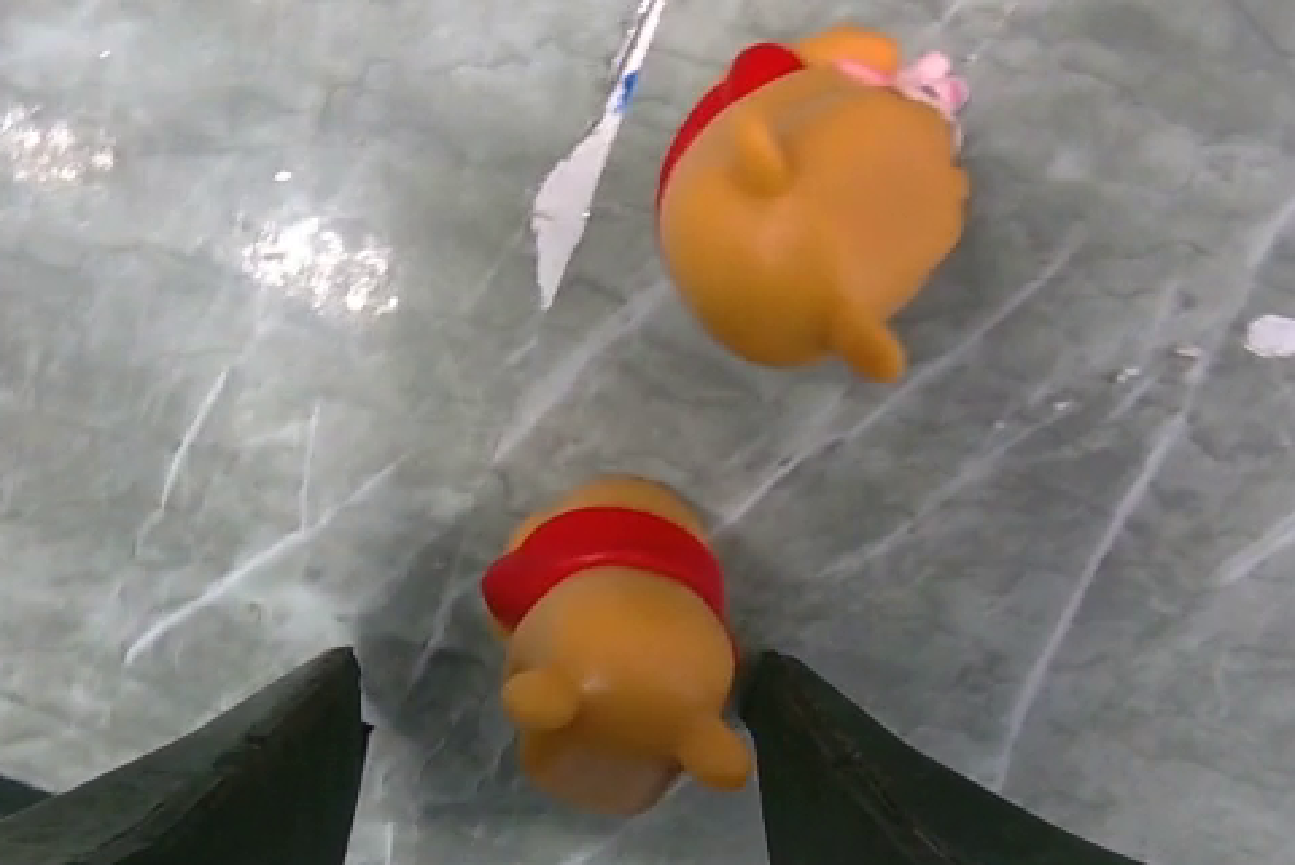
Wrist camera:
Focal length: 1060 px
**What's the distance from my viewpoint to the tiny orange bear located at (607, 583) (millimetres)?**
The depth is 110 mm.

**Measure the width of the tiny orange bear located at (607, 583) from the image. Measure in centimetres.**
Probably around 2.4 cm.

